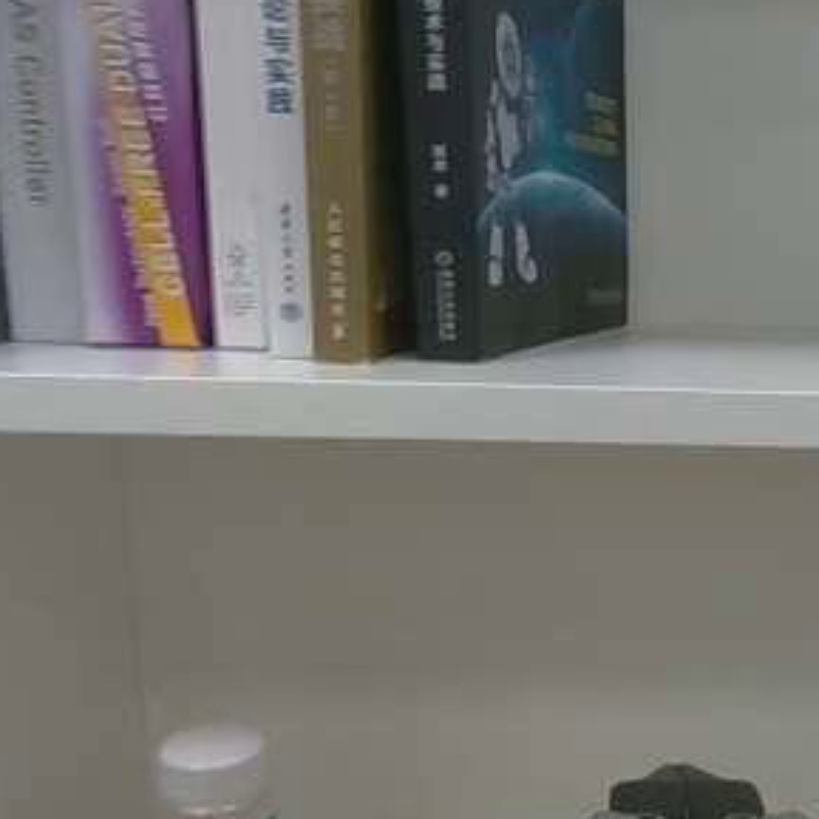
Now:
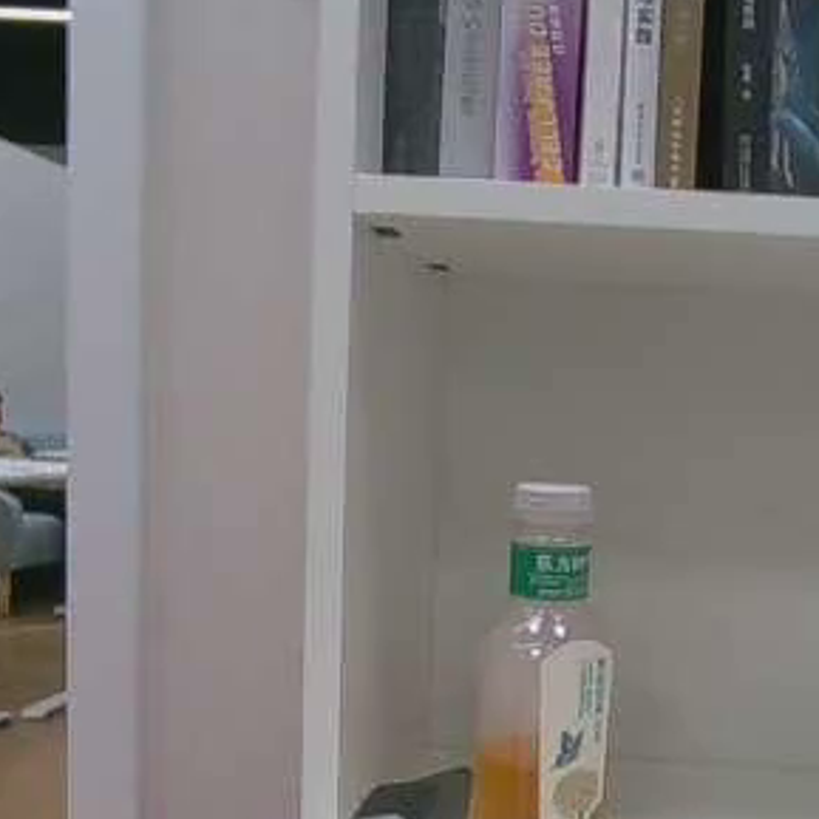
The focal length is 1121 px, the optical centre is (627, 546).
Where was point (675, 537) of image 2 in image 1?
[442, 655]
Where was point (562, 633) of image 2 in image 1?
out of view
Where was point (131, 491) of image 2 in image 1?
out of view
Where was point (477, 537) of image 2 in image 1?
[192, 667]
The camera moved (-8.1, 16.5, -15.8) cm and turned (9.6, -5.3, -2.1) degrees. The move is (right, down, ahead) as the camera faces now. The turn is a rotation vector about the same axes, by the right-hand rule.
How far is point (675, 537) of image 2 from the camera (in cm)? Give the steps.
Same point in image 1: (442, 655)
Lens distortion: small
Corrected for the turn = (442, 655) rotated by (-9.6, 5.3, 2.1) degrees = (536, 842)
Disparity in y = 842 − 537 = 305 px
Pixels from centre = 842 − 546 = 296 px
Depth = (focal length × move down − pixels from centre × move ahead) / disparity = (1121 × 16.5 − 296 × (-15.8)) / 305 = (18496.5 − (-4676.8)) / 305 = 23173.3 / 305 = 76.0 cm
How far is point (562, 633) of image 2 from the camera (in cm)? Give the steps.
Same point in image 1: out of view, so can't triangulate
Depth ≈ 54.7 cm
